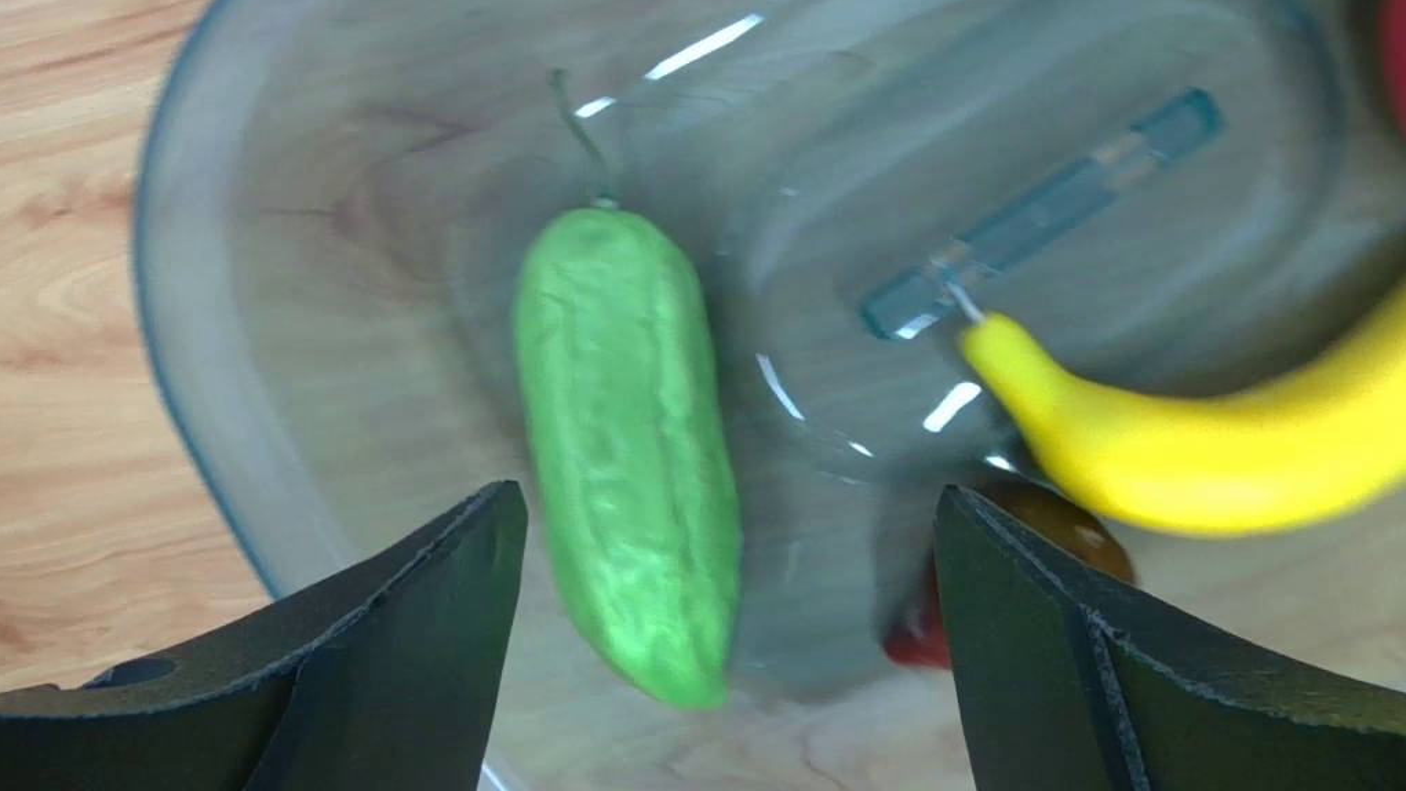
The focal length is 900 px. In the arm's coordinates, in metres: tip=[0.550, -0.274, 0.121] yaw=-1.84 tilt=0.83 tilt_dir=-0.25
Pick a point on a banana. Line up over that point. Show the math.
Banana: at (1270, 456)
Where the gripper would land: (737, 455)
Offset right in the image ~ 0.122 m
Offset up in the image ~ 0.004 m
Image right, in the arm's axes = (cos(yaw), sin(yaw)) = (cos(-1.84), sin(-1.84)) = (-0.266, -0.964)
Image up, in the arm's axes = (-sin(yaw), cos(yaw)) = (0.964, -0.266)
Move = offset right * image right + offset up * image up = 0.122 * (-0.266, -0.964) + 0.004 * (0.964, -0.266) = (-0.029, -0.119) m
Goal = tip + move = (0.550, -0.274) + (-0.029, -0.119) = (0.521, -0.393) m
Distance to move = sqrt((-0.029)**2 + (-0.119)**2) = 0.122 m
Lined up before moving (within 0.02 m)? 0.122 >= 0.02, so no
